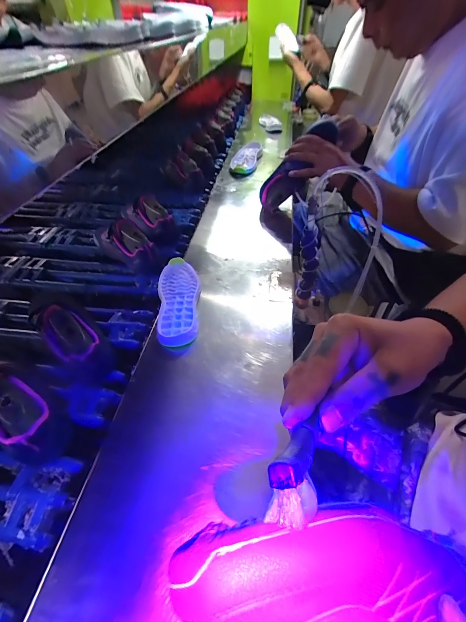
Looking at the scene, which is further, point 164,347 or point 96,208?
point 96,208

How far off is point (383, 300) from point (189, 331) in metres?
0.60

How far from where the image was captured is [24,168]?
33.13 inches

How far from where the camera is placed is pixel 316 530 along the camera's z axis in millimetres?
129

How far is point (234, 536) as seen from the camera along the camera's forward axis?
0.407 ft

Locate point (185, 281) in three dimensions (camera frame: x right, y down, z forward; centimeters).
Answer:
(-9.5, -5.9, 57.0)

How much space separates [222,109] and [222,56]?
1.324 feet

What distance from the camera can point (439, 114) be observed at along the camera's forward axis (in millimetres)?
506

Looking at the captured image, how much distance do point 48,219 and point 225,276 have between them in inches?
24.82

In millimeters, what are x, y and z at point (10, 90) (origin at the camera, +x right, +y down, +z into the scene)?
(-455, -452, 581)

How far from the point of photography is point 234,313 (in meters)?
0.52

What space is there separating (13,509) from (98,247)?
0.55 m

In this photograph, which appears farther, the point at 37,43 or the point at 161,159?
the point at 161,159

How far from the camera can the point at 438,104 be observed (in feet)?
1.71

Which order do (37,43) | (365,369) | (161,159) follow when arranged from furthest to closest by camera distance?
(161,159), (37,43), (365,369)

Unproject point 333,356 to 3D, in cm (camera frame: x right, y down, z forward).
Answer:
(7.2, 3.3, 20.2)

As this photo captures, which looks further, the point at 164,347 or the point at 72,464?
the point at 164,347

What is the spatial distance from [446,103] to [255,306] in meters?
0.49

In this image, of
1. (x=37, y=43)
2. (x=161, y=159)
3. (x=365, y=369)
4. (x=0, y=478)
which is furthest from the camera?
(x=161, y=159)

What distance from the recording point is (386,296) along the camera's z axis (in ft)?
2.57

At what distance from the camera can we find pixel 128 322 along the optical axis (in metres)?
0.55

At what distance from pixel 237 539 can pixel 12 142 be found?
110.3cm

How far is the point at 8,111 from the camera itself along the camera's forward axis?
794mm
